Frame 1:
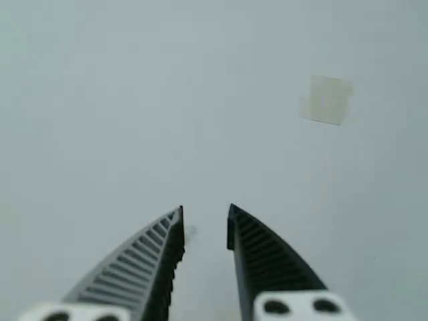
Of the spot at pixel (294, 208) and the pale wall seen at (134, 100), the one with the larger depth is the spot at pixel (294, 208).
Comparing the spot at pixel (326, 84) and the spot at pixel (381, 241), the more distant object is the spot at pixel (381, 241).
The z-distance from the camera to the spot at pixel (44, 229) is 38cm.
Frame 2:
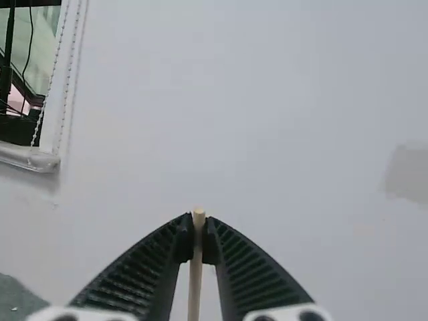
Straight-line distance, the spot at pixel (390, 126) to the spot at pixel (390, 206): 9cm.
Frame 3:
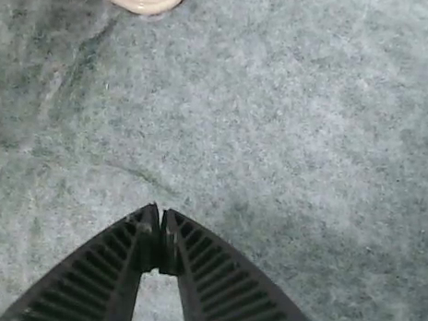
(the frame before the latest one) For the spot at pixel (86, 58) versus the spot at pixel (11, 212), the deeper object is the spot at pixel (11, 212).
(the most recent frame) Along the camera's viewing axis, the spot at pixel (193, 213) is 16cm out.
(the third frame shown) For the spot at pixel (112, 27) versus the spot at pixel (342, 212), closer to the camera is the spot at pixel (342, 212).
